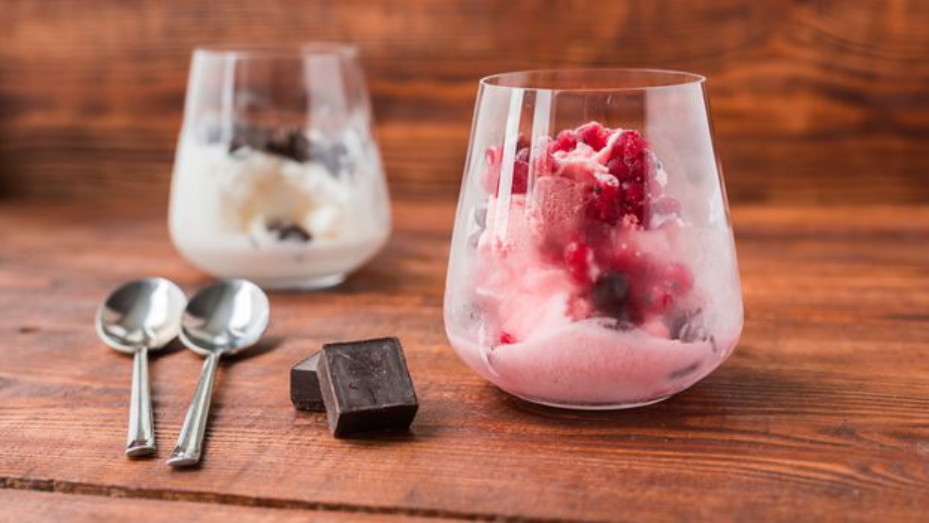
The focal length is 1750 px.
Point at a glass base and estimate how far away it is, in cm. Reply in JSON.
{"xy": [593, 405], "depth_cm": 56.8}
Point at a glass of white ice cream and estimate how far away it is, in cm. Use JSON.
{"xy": [280, 166], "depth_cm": 72.9}
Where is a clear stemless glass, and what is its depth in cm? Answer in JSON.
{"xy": [592, 238], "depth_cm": 54.1}
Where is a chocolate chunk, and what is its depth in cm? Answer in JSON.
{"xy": [366, 386], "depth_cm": 56.3}
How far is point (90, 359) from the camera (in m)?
0.649
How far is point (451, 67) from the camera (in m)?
0.940
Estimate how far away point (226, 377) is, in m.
0.623
